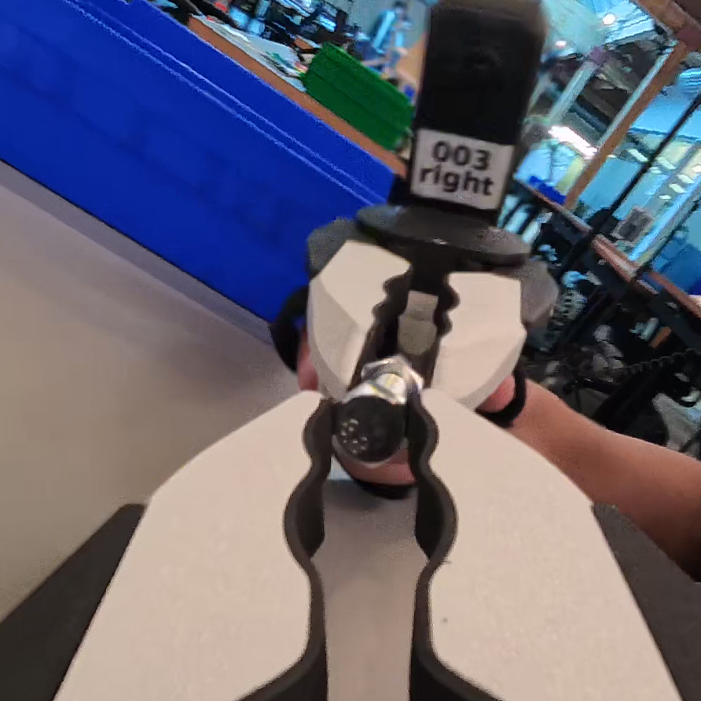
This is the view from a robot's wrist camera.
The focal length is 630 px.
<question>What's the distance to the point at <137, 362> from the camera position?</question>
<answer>About 31.0 cm from the camera.</answer>
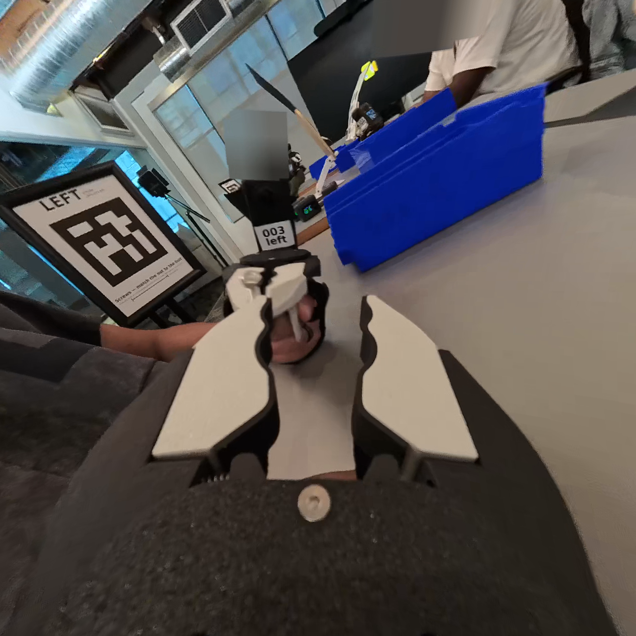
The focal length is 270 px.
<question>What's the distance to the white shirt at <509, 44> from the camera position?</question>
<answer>About 91.7 cm from the camera.</answer>
